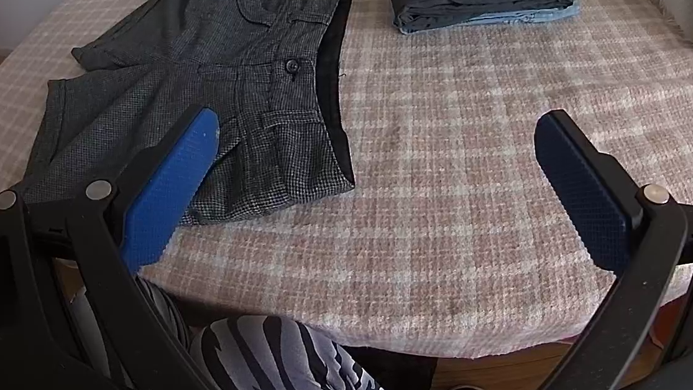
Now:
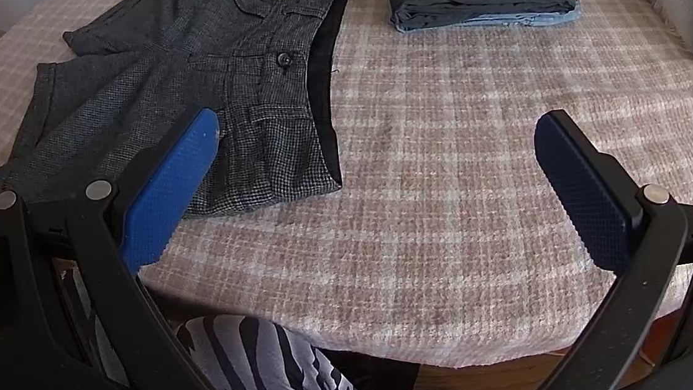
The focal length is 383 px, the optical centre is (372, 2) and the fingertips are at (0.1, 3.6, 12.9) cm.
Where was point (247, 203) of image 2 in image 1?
[264, 207]
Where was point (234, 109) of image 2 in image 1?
[247, 116]
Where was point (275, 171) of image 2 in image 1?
[290, 175]
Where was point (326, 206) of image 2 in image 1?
[340, 206]
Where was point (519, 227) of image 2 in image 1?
[527, 218]
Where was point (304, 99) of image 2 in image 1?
[314, 103]
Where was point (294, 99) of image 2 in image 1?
[304, 104]
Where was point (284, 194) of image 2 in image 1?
[299, 196]
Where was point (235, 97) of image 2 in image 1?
[246, 105]
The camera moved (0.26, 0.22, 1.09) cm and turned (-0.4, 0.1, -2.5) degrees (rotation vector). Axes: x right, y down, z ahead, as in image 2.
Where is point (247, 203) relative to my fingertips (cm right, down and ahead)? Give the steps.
Match in image 1: (264, 207)
Lens distortion: too large to triangulate
Estimated depth ≈ 23.3 cm
Right of the camera ≈ -8.9 cm
Down from the camera ≈ 14.2 cm
From the fingertips = (right, down, depth) - fingertips = (-8.9, 14.2, 23.3) - (0.1, 3.6, 12.9) = (-9.0, 10.6, 10.4) cm
Between the fingers? no
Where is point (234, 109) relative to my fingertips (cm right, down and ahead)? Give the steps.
Match in image 1: (247, 116)
Lens distortion: small
Corrected for the turn = (247, 116) rotated by (0.4, -0.1, 2.5) degrees = (242, 108)
Disparity in x = 242 - 234 = 8 px, too small to triangulate
Estimated depth ≈ 29.9 cm
Right of the camera ≈ -11.7 cm
Down from the camera ≈ 9.0 cm
From the fingertips = (right, down, depth) - fingertips = (-11.7, 9.0, 29.9) - (0.1, 3.6, 12.9) = (-11.8, 5.4, 17.0) cm
Between the fingers? no
